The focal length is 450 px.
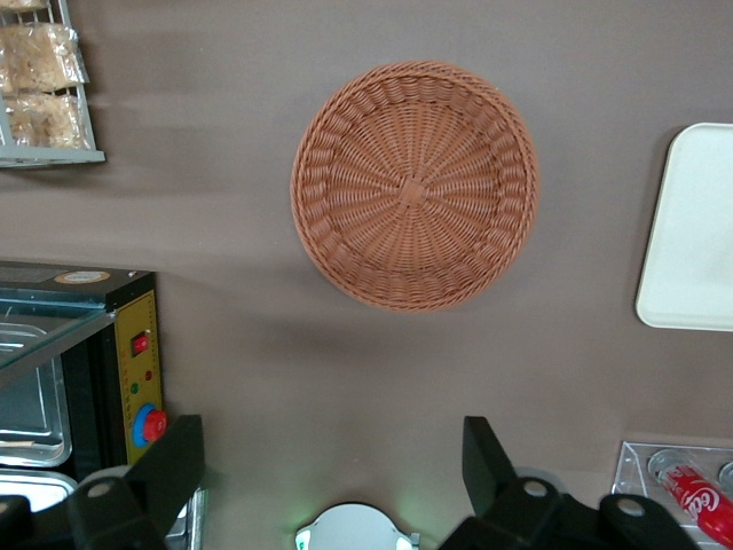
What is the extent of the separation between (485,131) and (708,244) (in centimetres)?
33.8

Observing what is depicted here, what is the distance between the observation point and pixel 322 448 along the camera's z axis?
26.86 inches

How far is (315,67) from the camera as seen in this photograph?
54.4 centimetres

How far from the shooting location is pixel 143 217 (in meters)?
0.600

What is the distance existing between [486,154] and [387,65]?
160 mm

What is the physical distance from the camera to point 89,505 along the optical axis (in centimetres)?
9.8

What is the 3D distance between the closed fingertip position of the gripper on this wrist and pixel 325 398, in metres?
0.514

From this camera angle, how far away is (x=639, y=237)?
1.914 ft

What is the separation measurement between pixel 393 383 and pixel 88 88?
0.561m

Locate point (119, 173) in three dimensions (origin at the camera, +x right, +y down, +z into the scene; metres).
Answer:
(-0.332, -0.142, 0.586)

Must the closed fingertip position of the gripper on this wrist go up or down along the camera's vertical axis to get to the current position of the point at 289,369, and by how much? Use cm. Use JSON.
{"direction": "down", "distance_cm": 7.7}

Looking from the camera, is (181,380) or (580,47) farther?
(181,380)

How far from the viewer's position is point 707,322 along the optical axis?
606 mm

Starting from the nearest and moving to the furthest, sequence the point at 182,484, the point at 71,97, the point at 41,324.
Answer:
the point at 182,484 → the point at 41,324 → the point at 71,97

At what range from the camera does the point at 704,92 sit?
0.536 m

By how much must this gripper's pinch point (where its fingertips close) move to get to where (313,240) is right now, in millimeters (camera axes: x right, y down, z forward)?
(-58, -103, 386)

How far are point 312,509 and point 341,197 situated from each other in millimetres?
498

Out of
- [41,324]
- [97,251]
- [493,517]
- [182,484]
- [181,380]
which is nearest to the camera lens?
[493,517]

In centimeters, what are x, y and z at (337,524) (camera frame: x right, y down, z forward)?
(-4.9, 36.8, 67.0)

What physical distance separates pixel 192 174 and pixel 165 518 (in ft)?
1.756

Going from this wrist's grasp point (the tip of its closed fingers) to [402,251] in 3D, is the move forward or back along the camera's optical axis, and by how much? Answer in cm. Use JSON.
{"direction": "forward", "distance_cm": 42.5}

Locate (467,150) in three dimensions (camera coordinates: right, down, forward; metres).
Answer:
(0.122, -0.162, 0.551)

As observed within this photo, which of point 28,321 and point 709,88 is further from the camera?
point 709,88

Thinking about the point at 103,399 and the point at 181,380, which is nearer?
the point at 103,399

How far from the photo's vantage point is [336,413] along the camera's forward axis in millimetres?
666

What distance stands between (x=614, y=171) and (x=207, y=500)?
772 millimetres

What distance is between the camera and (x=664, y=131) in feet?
1.800
